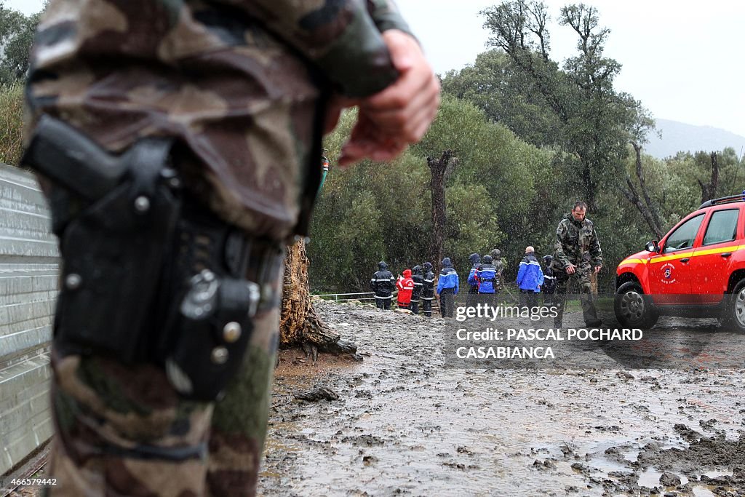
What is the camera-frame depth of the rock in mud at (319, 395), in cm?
589.1
